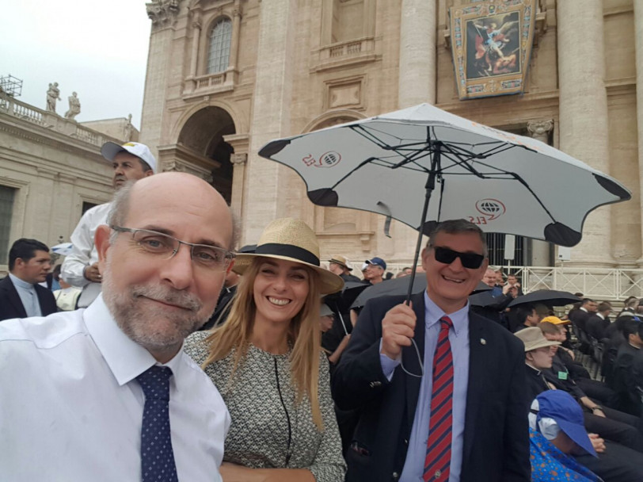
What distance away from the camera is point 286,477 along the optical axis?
1718 mm

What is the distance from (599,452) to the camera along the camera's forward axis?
372 centimetres

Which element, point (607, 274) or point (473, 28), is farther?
point (473, 28)

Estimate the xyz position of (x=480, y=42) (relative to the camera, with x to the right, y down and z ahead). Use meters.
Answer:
(5.53, -6.91, 14.48)

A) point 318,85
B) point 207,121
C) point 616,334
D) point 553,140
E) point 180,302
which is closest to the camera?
point 180,302

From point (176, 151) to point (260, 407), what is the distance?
2049 centimetres

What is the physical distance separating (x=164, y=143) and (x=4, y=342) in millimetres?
21840

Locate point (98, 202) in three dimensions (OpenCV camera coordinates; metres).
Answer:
(-13.63, -2.35, 25.39)

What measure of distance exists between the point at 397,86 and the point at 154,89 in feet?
41.9

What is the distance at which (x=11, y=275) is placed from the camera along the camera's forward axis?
172 inches

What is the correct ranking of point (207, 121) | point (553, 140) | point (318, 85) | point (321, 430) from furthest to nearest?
point (207, 121)
point (318, 85)
point (553, 140)
point (321, 430)

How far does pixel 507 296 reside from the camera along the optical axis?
545cm

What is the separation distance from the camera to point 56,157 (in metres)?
22.8

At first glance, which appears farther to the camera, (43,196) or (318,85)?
(43,196)

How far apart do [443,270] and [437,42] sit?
16.3m

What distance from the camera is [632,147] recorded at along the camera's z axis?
1320 cm

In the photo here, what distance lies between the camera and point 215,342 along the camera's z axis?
76.7 inches

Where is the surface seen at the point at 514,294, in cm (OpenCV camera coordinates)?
(342, 95, 736)

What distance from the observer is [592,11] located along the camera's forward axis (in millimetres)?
13125

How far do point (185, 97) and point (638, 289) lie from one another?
791 inches

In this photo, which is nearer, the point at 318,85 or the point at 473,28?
the point at 473,28

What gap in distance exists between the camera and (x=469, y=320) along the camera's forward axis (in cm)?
225

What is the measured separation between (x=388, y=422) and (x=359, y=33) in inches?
745
